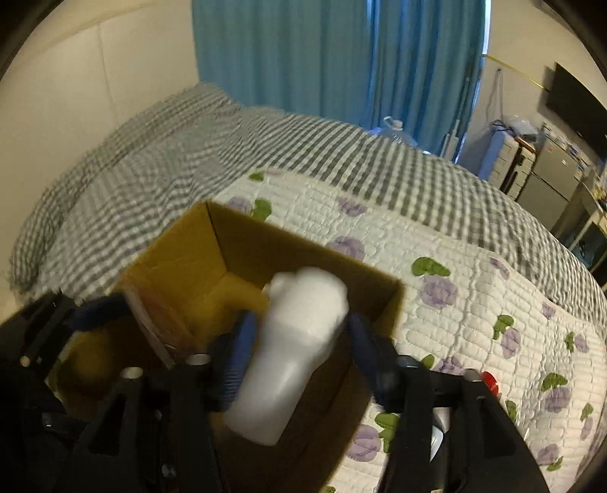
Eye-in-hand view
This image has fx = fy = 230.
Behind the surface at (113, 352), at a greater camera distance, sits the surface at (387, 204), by 16.7 centimeters.
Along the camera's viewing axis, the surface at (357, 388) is 13.3 centimeters out.
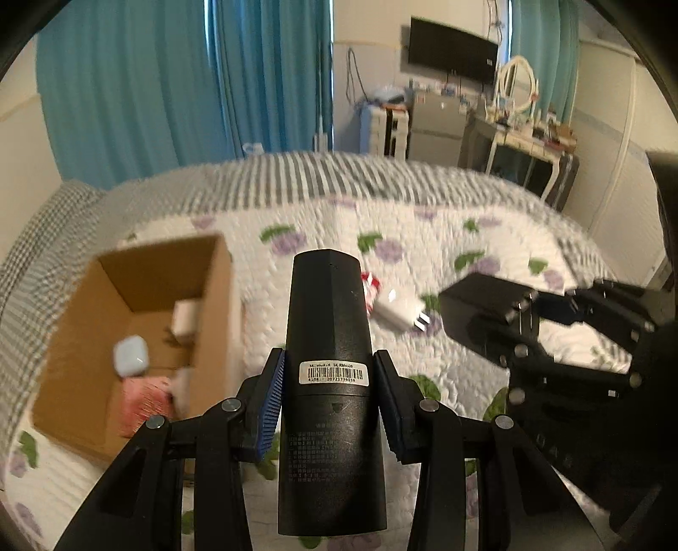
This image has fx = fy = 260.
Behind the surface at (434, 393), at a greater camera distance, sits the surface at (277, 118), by 151.8 centimeters.
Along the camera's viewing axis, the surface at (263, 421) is 7.1 centimeters out.
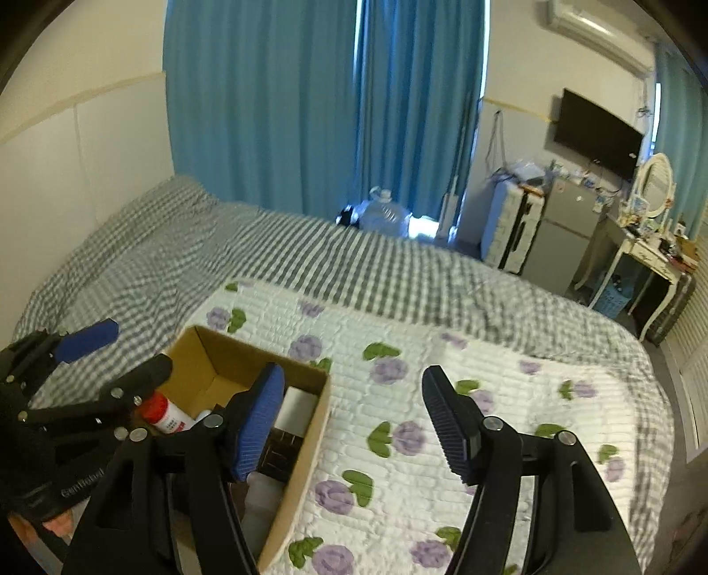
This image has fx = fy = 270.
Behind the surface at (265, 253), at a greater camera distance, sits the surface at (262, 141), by 58.6 centimeters.
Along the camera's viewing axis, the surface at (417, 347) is 36.7 centimeters out.
